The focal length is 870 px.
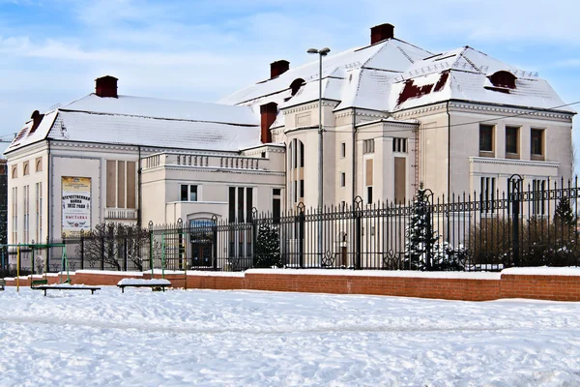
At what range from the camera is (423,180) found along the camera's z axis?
2061 inches

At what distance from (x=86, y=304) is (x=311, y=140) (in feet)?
119

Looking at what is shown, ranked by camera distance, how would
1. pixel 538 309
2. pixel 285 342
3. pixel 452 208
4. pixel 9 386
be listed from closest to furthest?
pixel 9 386 → pixel 285 342 → pixel 538 309 → pixel 452 208

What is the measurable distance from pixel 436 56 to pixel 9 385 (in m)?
50.8

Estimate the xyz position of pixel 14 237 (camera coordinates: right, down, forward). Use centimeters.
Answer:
(-2013, 322, 6372)

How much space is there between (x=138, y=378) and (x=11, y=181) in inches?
2276

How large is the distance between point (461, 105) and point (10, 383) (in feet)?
141

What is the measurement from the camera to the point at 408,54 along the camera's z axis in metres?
60.2

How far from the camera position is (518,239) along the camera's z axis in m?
18.1

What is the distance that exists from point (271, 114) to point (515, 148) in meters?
19.4

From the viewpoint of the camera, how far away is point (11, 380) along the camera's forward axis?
9977 millimetres

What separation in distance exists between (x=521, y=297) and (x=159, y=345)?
790cm

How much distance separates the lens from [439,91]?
168 feet

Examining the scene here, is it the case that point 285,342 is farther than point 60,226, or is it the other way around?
point 60,226

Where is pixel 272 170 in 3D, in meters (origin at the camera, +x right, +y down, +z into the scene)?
(-1.19, -1.52, 58.09)

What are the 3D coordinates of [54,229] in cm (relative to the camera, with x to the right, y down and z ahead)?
(-1524, 235, 5634)

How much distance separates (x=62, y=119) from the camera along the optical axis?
57.5 meters

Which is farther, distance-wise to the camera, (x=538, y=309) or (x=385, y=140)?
(x=385, y=140)

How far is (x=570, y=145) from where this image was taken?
179 ft

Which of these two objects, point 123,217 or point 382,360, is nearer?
point 382,360

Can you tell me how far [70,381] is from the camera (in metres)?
9.91

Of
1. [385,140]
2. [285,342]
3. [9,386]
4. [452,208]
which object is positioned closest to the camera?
[9,386]

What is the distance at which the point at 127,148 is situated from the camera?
192 feet
